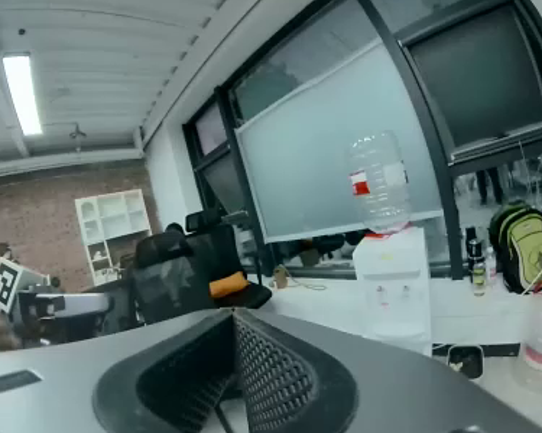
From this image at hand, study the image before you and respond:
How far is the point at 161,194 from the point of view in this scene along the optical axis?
3.080 meters

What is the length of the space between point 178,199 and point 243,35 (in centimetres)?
209.1

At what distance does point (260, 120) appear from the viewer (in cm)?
199.0

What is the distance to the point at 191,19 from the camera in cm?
138.1

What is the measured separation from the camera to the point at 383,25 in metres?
1.046

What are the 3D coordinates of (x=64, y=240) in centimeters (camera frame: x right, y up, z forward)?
(-280.5, -38.3, 222.9)

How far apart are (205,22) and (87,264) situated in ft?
10.820

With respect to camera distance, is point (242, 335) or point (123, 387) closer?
point (123, 387)

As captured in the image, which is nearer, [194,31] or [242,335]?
[242,335]

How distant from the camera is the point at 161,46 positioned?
155.8cm

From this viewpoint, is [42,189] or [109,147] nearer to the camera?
[42,189]

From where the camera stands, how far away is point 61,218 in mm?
2242

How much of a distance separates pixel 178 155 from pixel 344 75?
87.63 inches

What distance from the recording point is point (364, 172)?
2.880ft

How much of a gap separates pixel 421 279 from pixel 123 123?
11.948 ft

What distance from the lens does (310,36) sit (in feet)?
4.837

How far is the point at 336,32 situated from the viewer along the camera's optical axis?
1.333 metres

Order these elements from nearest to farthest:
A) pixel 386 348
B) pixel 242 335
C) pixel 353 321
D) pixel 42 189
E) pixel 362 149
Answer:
pixel 386 348, pixel 242 335, pixel 362 149, pixel 353 321, pixel 42 189

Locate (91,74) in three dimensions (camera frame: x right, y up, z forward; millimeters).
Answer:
(-1723, 1389, 1450)

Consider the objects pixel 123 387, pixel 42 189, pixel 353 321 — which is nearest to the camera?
pixel 123 387

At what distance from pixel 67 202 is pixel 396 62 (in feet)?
13.006

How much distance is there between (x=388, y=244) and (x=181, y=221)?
8.435ft

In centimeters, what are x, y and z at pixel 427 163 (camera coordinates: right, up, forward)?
(99.2, 31.4, 122.9)
